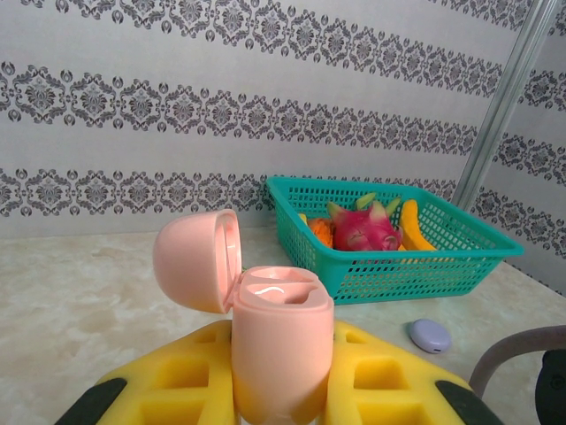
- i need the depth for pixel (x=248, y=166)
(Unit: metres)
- 0.603m
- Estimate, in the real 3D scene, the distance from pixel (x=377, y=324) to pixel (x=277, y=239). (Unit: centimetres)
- 24.0cm
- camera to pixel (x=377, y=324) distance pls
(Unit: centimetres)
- 46.4cm
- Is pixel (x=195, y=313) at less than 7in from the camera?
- no
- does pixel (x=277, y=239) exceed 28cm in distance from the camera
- yes
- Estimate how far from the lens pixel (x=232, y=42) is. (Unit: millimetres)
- 504mm
